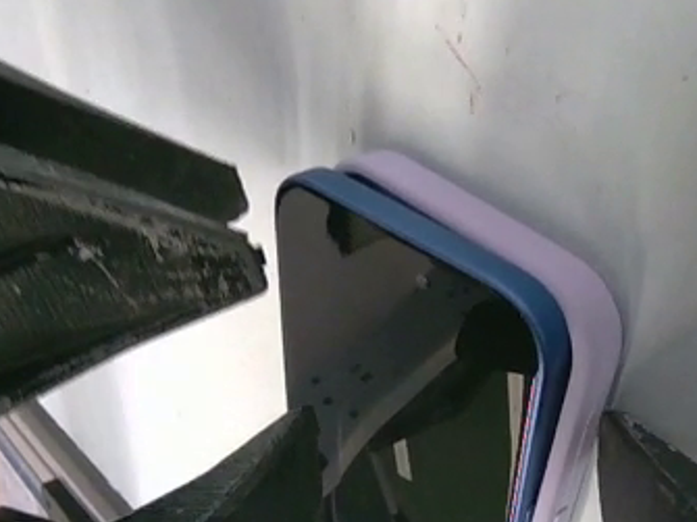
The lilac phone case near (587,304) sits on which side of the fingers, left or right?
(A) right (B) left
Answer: A
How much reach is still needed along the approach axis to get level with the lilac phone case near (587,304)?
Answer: 11 millimetres.
